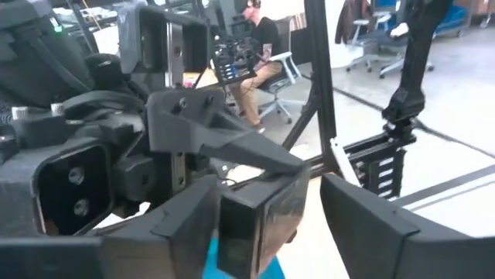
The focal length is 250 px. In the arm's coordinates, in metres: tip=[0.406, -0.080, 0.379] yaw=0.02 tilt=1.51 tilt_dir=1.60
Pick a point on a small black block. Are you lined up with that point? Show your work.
Small black block: at (259, 221)
Where the gripper would land if lowered straight down: (274, 193)
Offset right in the image ~ -0.007 m
Offset up in the image ~ -0.013 m
Image right, in the arm's axes = (cos(yaw), sin(yaw)) = (cos(0.02), sin(0.02)) = (1.000, 0.020)
Image up, in the arm's axes = (-sin(yaw), cos(yaw)) = (-0.020, 1.000)
Move = offset right * image right + offset up * image up = -0.007 * (1.000, 0.020) + (-0.013) * (-0.020, 1.000) = (-0.007, -0.013) m
New position = tip + move = (0.406, -0.080) + (-0.007, -0.013) = (0.399, -0.093) m
Length of the move = sqrt((-0.007)**2 + (-0.013)**2) = 0.015 m
Lined up (within 0.02 m)? 0.015 < 0.02, so yes
